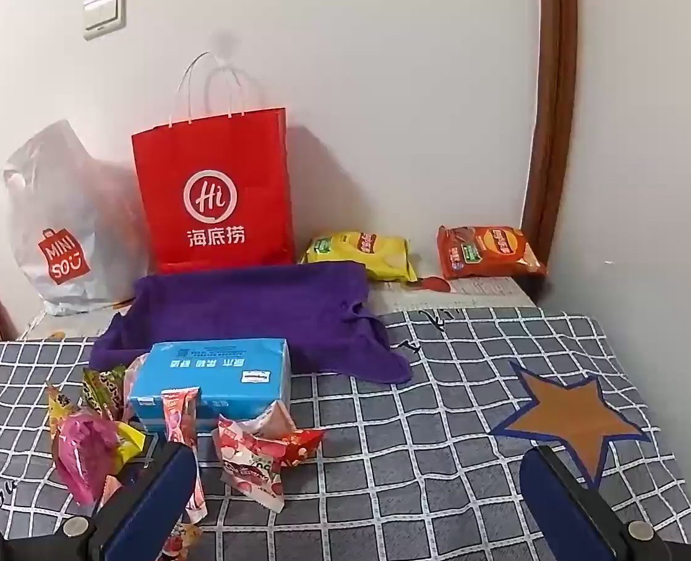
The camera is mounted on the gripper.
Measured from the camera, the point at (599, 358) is 45.4 centimetres away.
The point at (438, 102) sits 61.3 centimetres from the camera.
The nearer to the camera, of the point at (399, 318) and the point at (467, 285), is the point at (399, 318).
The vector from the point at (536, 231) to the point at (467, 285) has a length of 23.1 centimetres.
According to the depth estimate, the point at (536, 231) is 70.3 centimetres from the camera.
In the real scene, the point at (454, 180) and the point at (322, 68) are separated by 31.4 centimetres, point to point.
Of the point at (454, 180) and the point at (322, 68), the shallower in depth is the point at (322, 68).
